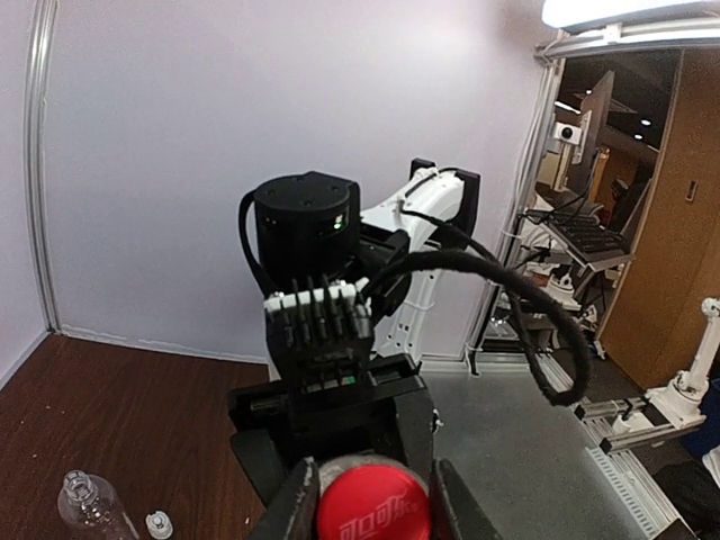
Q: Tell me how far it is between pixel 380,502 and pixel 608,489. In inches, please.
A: It's about 28.8 in.
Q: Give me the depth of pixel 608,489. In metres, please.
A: 0.542 m from the camera.
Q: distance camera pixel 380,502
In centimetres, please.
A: About 7.4 cm from the camera.
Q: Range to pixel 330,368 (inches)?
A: Pixel 330,368 sits about 5.6 in away.
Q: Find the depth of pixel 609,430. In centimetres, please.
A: That's 70.2 cm.
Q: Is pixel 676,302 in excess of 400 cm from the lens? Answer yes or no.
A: no
